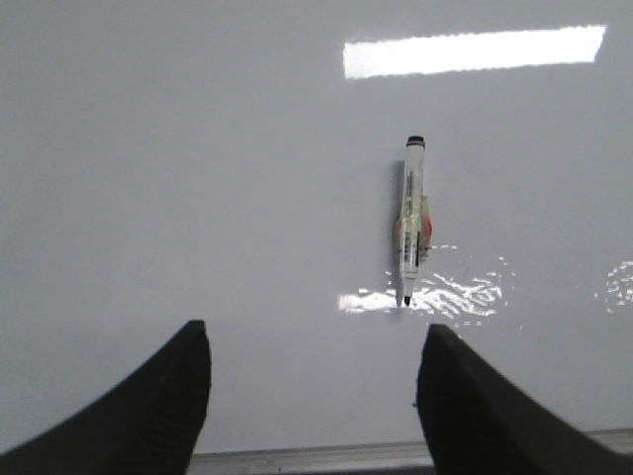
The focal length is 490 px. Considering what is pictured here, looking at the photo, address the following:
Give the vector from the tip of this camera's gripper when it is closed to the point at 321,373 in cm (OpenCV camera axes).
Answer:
(0.4, 8.8, 26.3)

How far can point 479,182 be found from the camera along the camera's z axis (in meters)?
0.415

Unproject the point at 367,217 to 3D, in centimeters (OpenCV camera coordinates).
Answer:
(4.2, 0.0, 40.7)

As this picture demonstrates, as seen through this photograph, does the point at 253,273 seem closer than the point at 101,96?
Yes

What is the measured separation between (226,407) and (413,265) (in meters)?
0.179

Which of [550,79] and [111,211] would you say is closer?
[111,211]

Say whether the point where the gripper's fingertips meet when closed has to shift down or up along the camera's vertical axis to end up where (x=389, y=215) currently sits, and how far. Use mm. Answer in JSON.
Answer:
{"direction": "up", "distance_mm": 35}

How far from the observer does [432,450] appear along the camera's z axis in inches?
3.98

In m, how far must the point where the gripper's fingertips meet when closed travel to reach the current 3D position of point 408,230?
0.273

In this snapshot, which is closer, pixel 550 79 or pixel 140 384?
pixel 140 384

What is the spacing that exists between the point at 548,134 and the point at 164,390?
16.64 inches

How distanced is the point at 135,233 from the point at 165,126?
0.312ft

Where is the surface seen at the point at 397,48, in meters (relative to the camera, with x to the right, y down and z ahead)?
(0.071, -0.151, 0.438)

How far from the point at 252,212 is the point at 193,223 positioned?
0.049 metres

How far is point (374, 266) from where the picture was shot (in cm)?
39.8

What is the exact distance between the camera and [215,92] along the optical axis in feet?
1.402

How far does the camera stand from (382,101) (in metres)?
0.429

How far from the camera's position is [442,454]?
95 mm

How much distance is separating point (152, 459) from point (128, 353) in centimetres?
33.7

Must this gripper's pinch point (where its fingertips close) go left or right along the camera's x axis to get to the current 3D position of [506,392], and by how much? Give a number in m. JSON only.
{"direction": "right", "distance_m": 0.033}

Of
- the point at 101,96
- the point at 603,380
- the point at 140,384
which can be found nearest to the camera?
the point at 140,384

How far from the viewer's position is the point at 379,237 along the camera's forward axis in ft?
1.322

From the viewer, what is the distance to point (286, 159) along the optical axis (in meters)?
0.416

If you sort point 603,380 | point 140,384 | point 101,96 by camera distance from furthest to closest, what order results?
1. point 101,96
2. point 603,380
3. point 140,384

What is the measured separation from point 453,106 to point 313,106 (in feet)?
0.403

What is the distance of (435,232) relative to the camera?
40.6 cm

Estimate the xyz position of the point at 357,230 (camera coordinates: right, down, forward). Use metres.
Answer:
(0.034, 0.010, 0.404)
